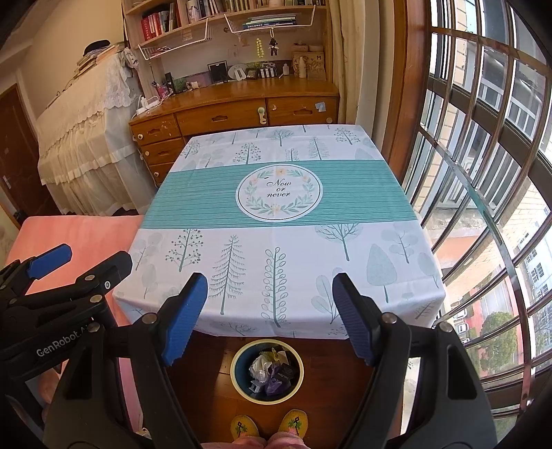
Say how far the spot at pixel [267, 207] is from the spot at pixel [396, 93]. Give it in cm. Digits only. 72.7
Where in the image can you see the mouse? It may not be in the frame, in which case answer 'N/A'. N/A
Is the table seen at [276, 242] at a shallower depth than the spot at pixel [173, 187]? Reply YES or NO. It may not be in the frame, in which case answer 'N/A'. YES
